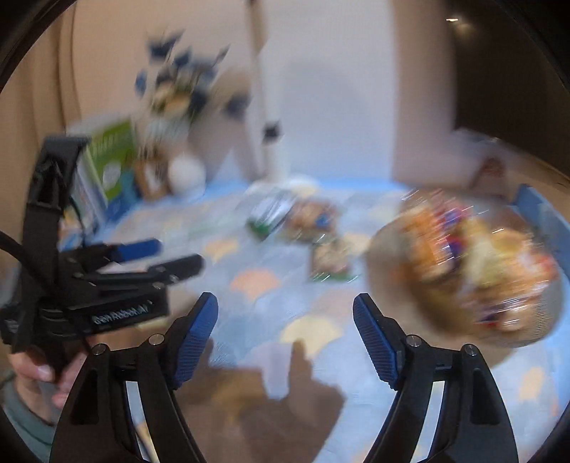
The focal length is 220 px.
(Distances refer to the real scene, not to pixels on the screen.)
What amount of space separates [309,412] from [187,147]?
53.0 centimetres

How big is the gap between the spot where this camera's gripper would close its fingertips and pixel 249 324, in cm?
10.7

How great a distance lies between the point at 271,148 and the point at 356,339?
354mm

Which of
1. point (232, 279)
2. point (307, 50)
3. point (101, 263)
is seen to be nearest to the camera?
point (101, 263)

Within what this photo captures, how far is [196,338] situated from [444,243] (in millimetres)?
217

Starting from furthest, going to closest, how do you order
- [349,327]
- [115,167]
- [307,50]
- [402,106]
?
[115,167] > [402,106] > [307,50] > [349,327]

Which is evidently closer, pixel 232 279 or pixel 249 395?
pixel 249 395

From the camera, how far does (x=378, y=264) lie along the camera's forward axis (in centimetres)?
25.7

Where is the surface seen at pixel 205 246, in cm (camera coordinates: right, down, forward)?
(-12.2, 1.4, 32.7)

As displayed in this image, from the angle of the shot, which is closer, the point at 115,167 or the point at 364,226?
the point at 364,226

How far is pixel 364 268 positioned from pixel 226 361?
7.50 inches

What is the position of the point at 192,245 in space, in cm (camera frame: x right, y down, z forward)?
(-14.8, 1.3, 33.5)

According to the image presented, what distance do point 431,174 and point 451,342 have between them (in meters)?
0.416

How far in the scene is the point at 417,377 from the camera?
1.99 inches

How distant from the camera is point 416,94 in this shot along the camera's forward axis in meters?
0.322

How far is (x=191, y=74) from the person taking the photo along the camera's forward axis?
0.312 metres

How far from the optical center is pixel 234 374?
6.66 inches

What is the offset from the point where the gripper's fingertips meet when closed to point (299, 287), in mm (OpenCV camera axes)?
(17, 21, 118)

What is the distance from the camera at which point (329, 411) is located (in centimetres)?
13.4

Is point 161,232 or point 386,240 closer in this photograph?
point 386,240

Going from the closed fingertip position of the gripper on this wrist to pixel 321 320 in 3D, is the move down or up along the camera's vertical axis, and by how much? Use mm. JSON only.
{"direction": "down", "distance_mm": 48}

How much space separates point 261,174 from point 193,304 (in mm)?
369

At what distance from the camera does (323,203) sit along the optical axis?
0.319 metres

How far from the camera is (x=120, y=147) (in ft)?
1.441

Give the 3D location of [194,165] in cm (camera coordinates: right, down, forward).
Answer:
(-20.7, -16.7, 46.3)

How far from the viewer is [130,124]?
0.450 m

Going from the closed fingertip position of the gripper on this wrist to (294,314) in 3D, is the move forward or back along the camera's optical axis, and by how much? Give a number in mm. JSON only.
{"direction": "forward", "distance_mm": 91}
